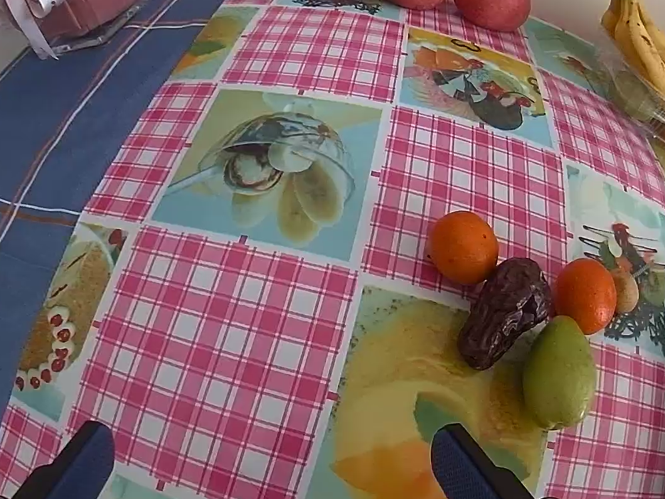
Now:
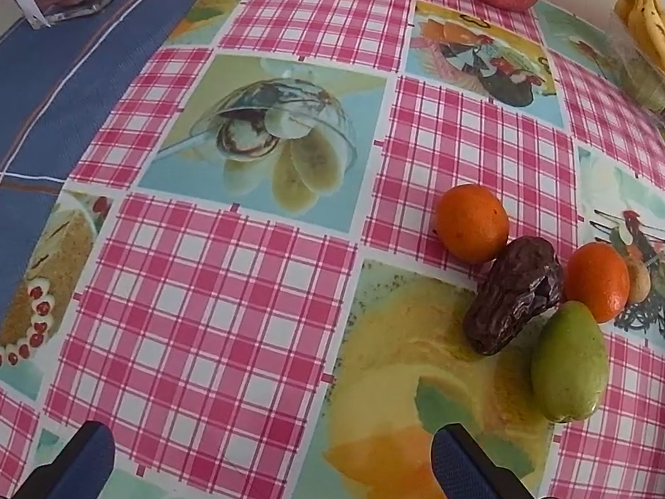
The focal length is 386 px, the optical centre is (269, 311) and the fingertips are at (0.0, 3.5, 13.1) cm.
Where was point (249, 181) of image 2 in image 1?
[256, 213]
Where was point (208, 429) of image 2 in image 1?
[223, 446]
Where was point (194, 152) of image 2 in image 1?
[203, 186]
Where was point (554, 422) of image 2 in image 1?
[547, 429]
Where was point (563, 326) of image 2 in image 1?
[550, 340]
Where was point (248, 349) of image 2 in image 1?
[259, 371]
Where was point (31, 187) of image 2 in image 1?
[47, 219]
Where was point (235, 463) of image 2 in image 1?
[249, 476]
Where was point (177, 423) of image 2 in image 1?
[194, 441]
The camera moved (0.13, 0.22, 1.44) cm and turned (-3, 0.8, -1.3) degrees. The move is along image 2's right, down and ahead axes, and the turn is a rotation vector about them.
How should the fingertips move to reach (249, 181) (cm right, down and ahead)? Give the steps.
Same point in image 1: (256, 213)
Lens distortion: too large to triangulate
Depth by eye ≈ 18.6 cm
Right of the camera ≈ -1.0 cm
Down from the camera ≈ -6.5 cm
From the fingertips = (right, down, depth) − fingertips = (-1.0, -6.5, 18.6) − (0.0, 3.5, 13.1) = (-1.0, -10.0, 5.5) cm
Between the fingers? no
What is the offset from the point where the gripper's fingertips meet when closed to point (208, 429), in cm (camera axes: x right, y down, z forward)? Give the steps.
Same point in image 1: (223, 446)
Lens distortion: small
Corrected for the turn = (223, 446) rotated by (3, -0.8, 1.3) degrees = (216, 423)
Disparity in x = 216 − 208 = 8 px, too small to triangulate
Depth by eye ≈ 15.5 cm
Right of the camera ≈ -2.5 cm
Down from the camera ≈ 4.9 cm
From the fingertips = (right, down, depth) − fingertips = (-2.5, 4.9, 15.5) − (0.0, 3.5, 13.1) = (-2.5, 1.4, 2.4) cm
Between the fingers? no
